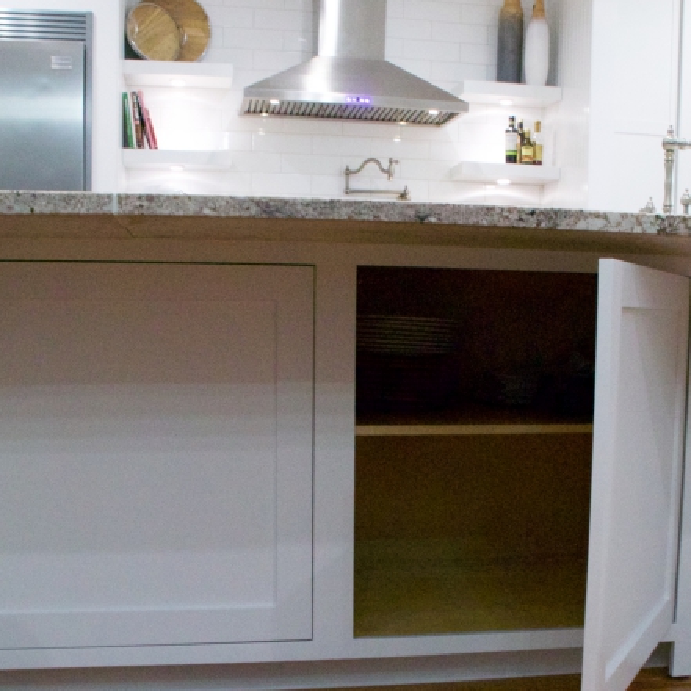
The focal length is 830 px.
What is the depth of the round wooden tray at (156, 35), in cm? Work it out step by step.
Edge pixels: (153, 2), (153, 60)
Real span ≈ 24.9 cm
Apparent span = 60 − 2 = 58 px
Distance = focal length × real span / apparent span = 830 × 24.9 / 58 = 356.3 cm
